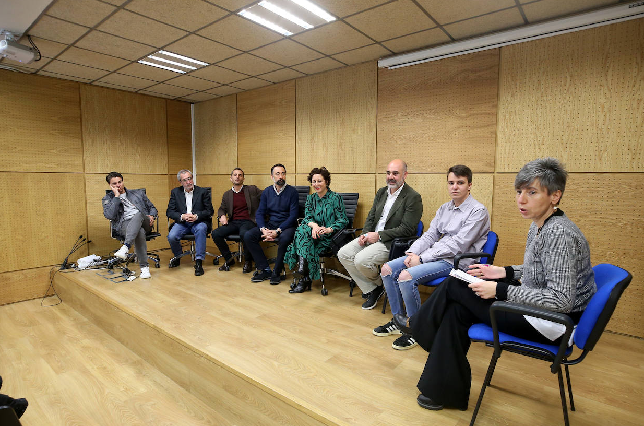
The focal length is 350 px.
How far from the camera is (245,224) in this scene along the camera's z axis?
4417 millimetres

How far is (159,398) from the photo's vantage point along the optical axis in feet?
7.77

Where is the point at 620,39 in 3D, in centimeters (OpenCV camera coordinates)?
(220, -128, 248)

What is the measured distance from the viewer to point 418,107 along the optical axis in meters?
3.51

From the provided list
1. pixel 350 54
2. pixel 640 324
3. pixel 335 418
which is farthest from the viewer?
pixel 350 54

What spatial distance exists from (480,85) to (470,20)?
0.58 metres

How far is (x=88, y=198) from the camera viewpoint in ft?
16.0

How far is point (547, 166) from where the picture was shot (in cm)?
144

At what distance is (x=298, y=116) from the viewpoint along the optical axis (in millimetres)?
4562

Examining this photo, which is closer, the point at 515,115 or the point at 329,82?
the point at 515,115

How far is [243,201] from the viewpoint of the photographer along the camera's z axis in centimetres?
459

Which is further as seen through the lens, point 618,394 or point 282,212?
point 282,212

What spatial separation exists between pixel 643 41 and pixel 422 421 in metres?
2.97

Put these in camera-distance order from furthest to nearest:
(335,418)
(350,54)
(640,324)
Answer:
(350,54) → (640,324) → (335,418)

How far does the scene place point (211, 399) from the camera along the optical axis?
2.27 metres

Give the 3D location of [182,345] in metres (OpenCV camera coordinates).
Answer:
(-0.98, 0.94, 2.48)

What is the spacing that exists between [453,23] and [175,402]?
11.6 feet

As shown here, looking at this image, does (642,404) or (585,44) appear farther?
(585,44)

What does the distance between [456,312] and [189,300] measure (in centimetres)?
259

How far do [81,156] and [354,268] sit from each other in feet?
13.5

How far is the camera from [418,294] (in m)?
2.34

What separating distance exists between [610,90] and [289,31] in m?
2.62

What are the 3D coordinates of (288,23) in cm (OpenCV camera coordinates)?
(-29, -162, 298)
